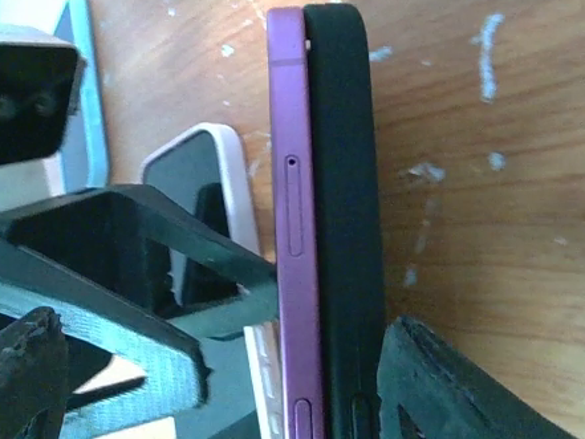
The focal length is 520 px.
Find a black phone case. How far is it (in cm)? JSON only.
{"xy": [353, 316], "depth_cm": 9.6}
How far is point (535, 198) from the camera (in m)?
0.112
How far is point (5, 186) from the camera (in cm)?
18.7
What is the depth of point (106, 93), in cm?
34.7
